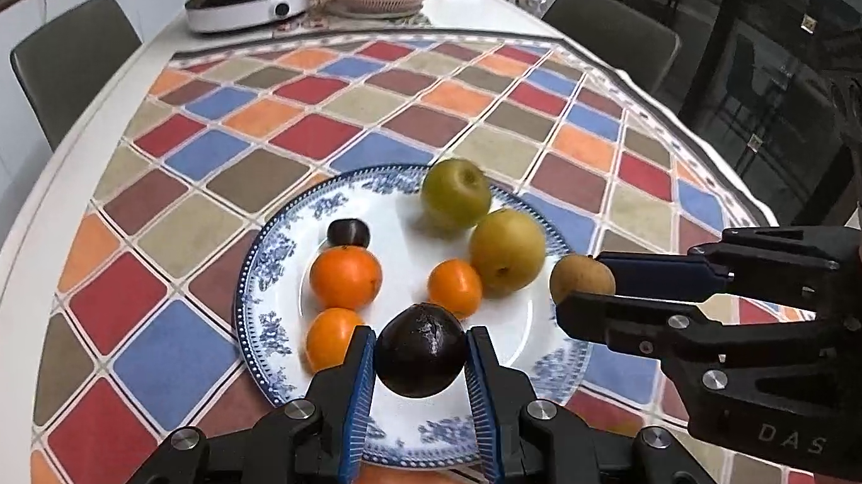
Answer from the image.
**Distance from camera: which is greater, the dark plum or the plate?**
the plate

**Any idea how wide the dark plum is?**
2.9cm

